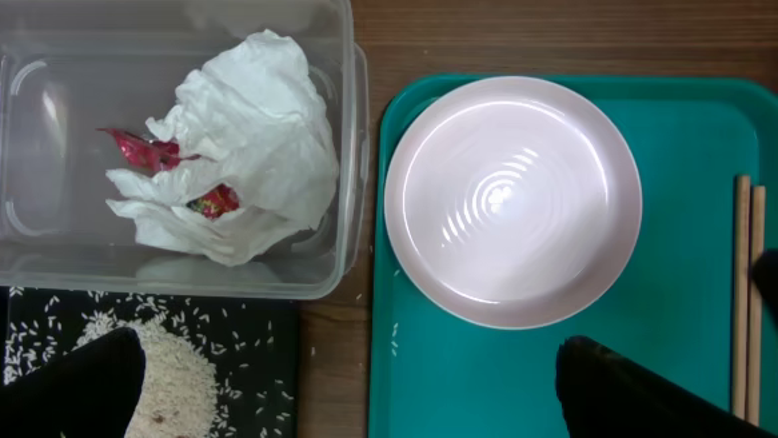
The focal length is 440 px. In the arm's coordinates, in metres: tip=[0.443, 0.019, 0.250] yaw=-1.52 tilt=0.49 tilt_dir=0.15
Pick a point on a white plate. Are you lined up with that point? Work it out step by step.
White plate: pixel (513, 195)
Where the gripper would land: (367, 252)
Gap right in the image ≈ 0.111 m
Gap up in the image ≈ 0.046 m
Image right, in the arm's axes = (cos(yaw), sin(yaw)) = (cos(-1.52), sin(-1.52)) = (0.051, -0.999)
Image up, in the arm's axes = (-sin(yaw), cos(yaw)) = (0.999, 0.051)
Move = gap right × image right + gap up × image up = 0.111 × (0.051, -0.999) + 0.046 × (0.999, 0.051) = (0.052, -0.109) m
Target = tip + move = (0.443, 0.019) + (0.052, -0.109) = (0.495, -0.090) m
Distance to move = √(0.052² + (-0.109)²) = 0.121 m
Lined up (within 0.02 m)? 0.121 ≥ 0.02, so no
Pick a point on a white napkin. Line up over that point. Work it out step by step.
White napkin: pixel (246, 119)
Where the gripper would land: (367, 252)
Gap right in the image ≈ -0.091 m
Gap up in the image ≈ 0.100 m
Image right, in the arm's axes = (cos(yaw), sin(yaw)) = (cos(-1.52), sin(-1.52)) = (0.051, -0.999)
Image up, in the arm's axes = (-sin(yaw), cos(yaw)) = (0.999, 0.051)
Move = gap right × image right + gap up × image up = -0.091 × (0.051, -0.999) + 0.100 × (0.999, 0.051) = (0.095, 0.096) m
Target = tip + move = (0.443, 0.019) + (0.095, 0.096) = (0.538, 0.115) m
Distance to move = √(0.095² + 0.096²) = 0.135 m
Already lined up (within 0.02 m)? 0.135 ≥ 0.02, so no
